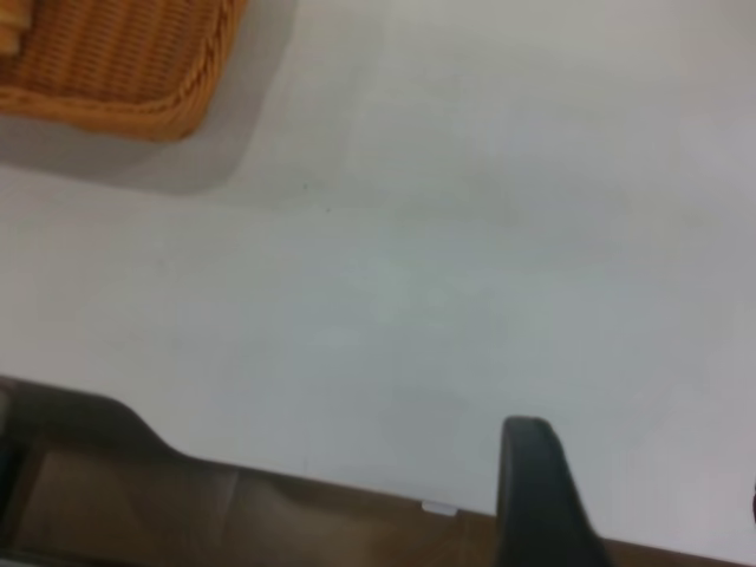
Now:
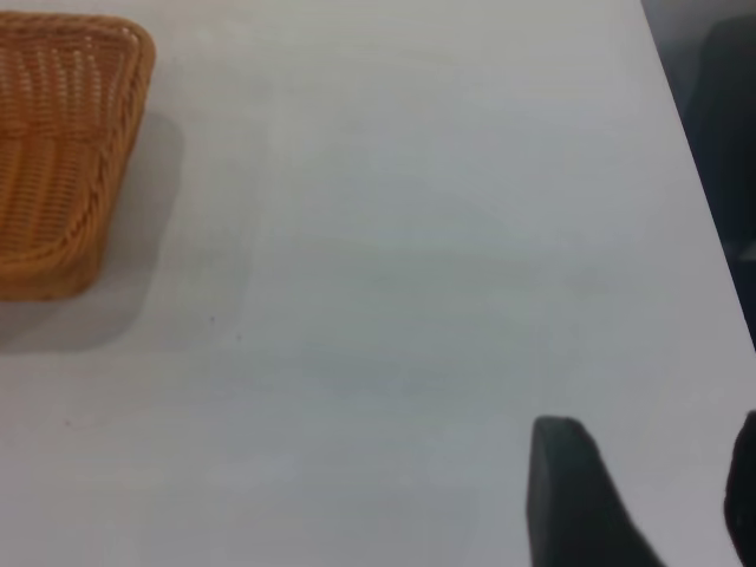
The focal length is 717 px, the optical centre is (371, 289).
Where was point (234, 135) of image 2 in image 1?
out of view
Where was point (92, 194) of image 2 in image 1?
[208, 51]
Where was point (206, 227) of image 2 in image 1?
[312, 86]
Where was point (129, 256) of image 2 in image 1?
[234, 106]
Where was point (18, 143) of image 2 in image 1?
out of view
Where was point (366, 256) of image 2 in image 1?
[469, 145]
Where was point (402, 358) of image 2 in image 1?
[485, 258]
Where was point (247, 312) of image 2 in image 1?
[341, 184]
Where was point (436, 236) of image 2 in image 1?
[546, 134]
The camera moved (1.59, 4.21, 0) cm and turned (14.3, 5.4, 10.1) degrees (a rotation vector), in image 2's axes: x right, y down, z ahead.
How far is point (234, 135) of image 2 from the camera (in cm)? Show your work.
Match in image 1: out of view, so can't triangulate
Depth by eye ≈ 54.6 cm
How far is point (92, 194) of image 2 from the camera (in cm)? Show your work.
Match in image 1: (208, 51)
Lens distortion: small
Without the rotation = (208, 51) rotated by (-14.3, -5.4, -10.1) degrees = (121, 271)
Disparity in y = 271 - 194 = 77 px
Pixels from centre = 271 - 289 = -18 px
Depth = (focal length × move down - pixels from centre × move ahead) / disparity = (717 × 4.21 - (-18) × 0) / 77 = (3018.57 - 0) / 77 = 3018.57 / 77 = 39.2 cm
